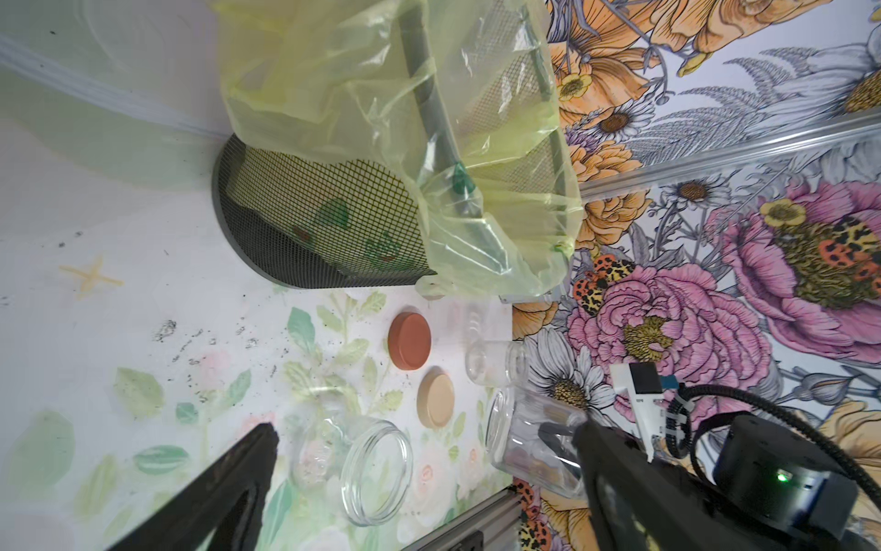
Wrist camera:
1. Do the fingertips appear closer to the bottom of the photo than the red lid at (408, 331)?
Yes.
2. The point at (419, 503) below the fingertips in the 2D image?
Yes.
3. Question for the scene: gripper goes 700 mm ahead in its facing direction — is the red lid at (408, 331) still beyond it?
no
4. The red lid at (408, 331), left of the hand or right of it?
Pretty sure it's left.
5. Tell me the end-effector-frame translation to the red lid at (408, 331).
It's 34 mm to the left, 203 mm down and 312 mm forward.
